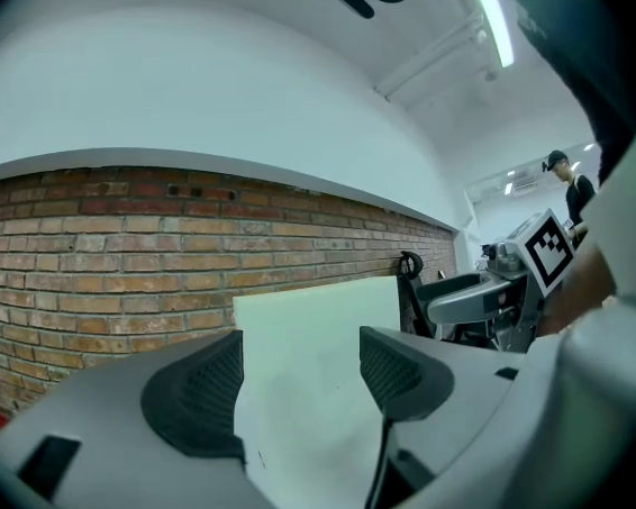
> Tell me the distance between the point at (287, 234) and the point at (405, 238). [cm] Tell me briefly.
Somewhere around 98.4 cm.
> How much farther from the viewer is the point at (418, 250) than the point at (287, 234) in cm? Tell me briefly.
Roughly 73.3 cm farther from the camera.
> Compute the depth of the point at (446, 183) in camera coordinates. [cm] Tell me briefly.
The depth is 228.2 cm.
